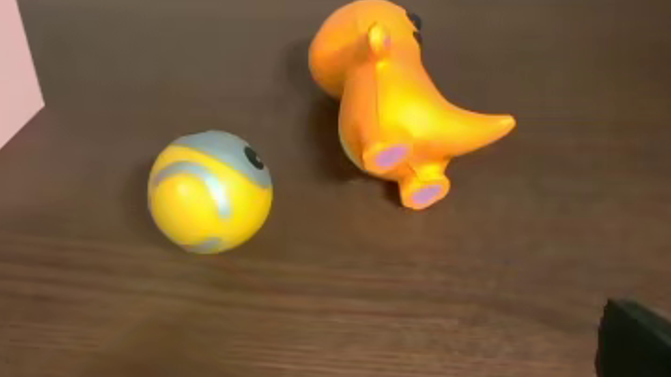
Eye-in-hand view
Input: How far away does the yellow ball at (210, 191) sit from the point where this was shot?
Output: 277mm
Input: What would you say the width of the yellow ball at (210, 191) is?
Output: 58mm
